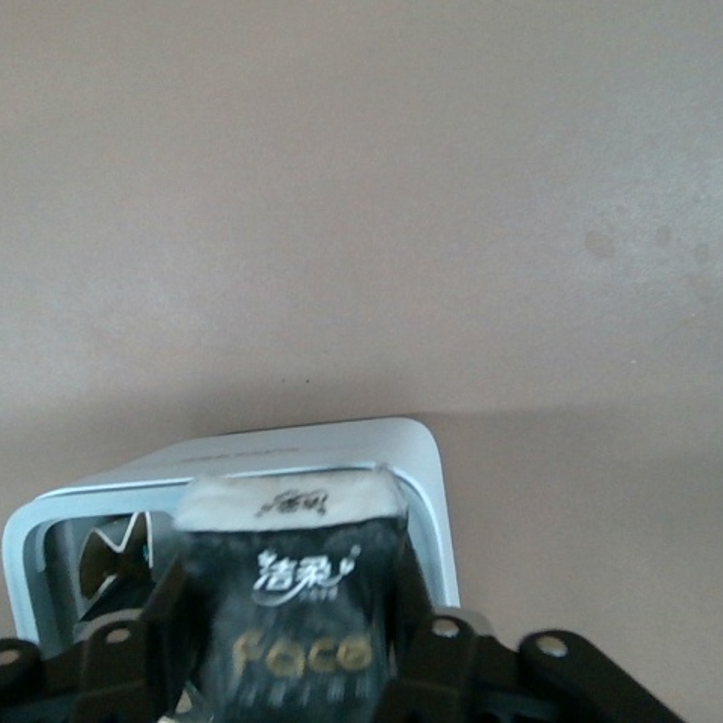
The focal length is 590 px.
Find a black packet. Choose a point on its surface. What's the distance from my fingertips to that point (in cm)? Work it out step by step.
Where the fingertips would meet: pixel (295, 576), depth ≈ 16.4 cm
Black packet: pixel (294, 610), depth ≈ 12.0 cm
Forward = object depth - fingertip depth = 12.0 - 16.4 = -4.4 cm
Right of the fingertips ≈ 0.3 cm
Down from the fingertips ≈ -0.9 cm
Distance = sqrt(forward^2 + right^2 + down^2) = sqrt((-4.4)^2 + 0.3^2 + (-0.9)^2) = 4.5 cm
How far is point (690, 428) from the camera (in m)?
0.262
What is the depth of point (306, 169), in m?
0.289
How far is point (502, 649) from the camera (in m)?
0.114
